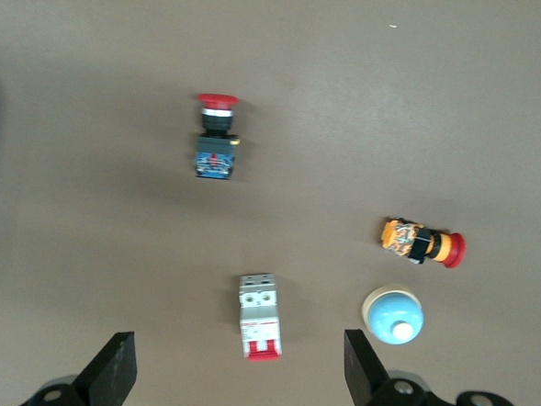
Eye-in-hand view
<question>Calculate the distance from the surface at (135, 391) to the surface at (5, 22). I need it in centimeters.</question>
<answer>Around 43.0 cm.</answer>
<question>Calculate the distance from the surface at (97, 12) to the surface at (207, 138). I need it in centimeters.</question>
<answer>Around 15.6 cm.</answer>
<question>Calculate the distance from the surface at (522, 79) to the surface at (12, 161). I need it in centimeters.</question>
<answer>Around 52.0 cm.</answer>
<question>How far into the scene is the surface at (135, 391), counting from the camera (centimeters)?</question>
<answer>That's 43.8 cm.</answer>
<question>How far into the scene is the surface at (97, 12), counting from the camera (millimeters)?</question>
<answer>327 mm.</answer>
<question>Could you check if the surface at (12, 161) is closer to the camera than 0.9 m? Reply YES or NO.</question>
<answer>YES</answer>
